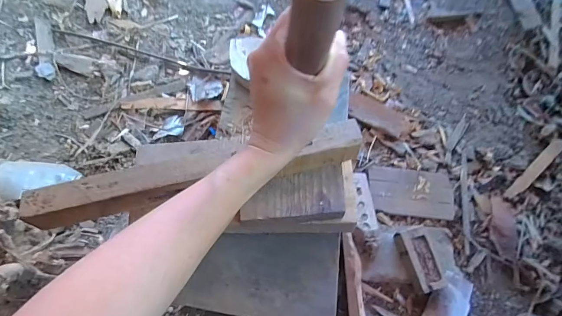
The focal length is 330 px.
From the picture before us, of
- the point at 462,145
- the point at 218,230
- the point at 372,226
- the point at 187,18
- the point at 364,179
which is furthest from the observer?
the point at 187,18

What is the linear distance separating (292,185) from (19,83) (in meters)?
0.708

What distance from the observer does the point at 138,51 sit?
79.8 cm

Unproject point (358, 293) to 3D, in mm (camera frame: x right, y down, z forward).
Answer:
(129, 226, 548)

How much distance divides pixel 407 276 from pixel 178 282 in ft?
1.486

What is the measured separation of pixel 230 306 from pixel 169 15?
738 millimetres

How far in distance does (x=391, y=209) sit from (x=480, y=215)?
177mm

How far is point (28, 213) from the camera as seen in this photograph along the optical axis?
1.274 ft

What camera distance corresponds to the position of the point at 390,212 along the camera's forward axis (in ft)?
2.046

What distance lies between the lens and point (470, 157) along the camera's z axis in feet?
2.266

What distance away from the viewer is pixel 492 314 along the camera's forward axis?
22.72 inches

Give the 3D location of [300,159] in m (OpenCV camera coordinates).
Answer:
(0.026, 0.002, 0.433)

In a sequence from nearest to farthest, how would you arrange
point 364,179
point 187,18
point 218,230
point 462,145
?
1. point 218,230
2. point 364,179
3. point 462,145
4. point 187,18

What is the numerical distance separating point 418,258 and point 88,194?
509mm

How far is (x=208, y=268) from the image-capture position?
0.495 metres

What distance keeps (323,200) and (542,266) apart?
475mm

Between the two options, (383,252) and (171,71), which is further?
(171,71)

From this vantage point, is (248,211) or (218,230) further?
(248,211)

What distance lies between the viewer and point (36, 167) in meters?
0.636

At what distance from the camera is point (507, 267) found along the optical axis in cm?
60.0

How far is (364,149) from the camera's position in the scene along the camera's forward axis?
69.9 centimetres

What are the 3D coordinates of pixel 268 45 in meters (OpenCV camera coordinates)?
(-0.009, -0.081, 0.238)

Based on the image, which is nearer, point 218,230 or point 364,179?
point 218,230
